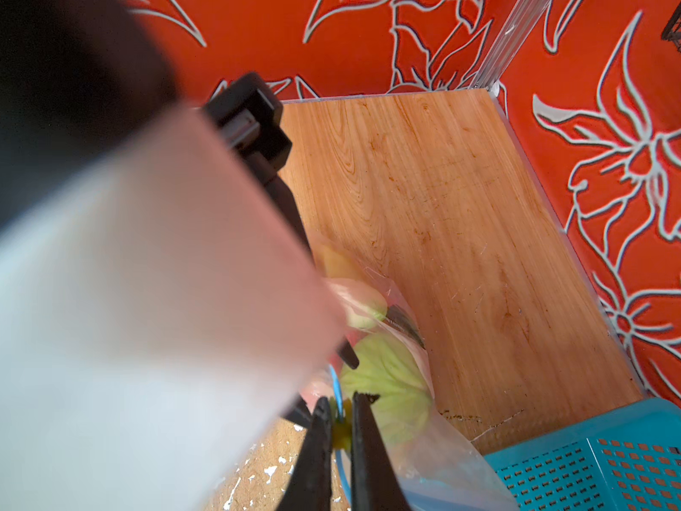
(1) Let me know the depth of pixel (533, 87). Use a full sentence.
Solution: Pixel (533, 87) lies at roughly 0.537 meters from the camera.
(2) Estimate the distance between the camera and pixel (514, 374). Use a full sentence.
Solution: The distance between the camera and pixel (514, 374) comes out to 0.404 meters.
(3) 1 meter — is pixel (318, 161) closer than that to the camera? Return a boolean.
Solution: True
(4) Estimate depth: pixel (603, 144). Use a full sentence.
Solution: By my estimate, pixel (603, 144) is 0.440 meters from the camera.
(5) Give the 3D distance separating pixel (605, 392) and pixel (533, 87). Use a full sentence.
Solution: distance from pixel (605, 392) to pixel (533, 87) is roughly 0.500 meters
